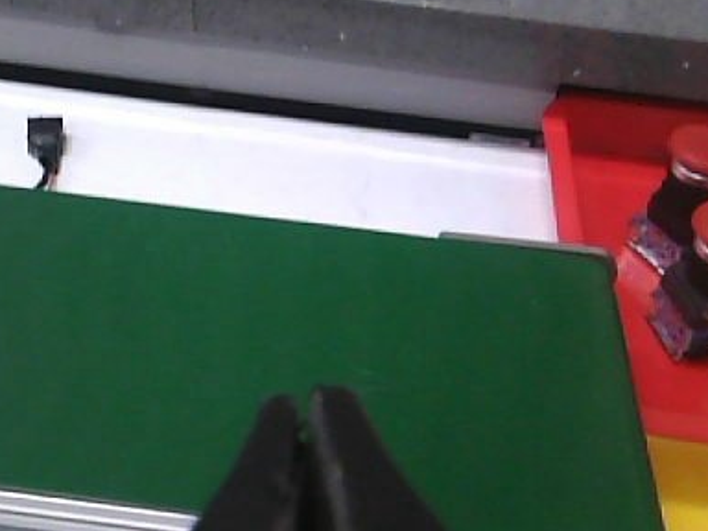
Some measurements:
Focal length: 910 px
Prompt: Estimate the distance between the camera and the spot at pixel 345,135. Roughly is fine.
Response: 0.57 metres.

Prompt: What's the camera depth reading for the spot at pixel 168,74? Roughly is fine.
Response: 0.58 metres.

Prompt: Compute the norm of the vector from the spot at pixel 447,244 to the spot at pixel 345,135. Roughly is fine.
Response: 0.19 metres.

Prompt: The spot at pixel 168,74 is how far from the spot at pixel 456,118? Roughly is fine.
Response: 0.19 metres.

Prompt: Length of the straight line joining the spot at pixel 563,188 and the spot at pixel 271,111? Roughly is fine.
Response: 0.20 metres.

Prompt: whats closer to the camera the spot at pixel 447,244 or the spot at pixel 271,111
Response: The spot at pixel 447,244.

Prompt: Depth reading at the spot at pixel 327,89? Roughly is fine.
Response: 0.57 metres.

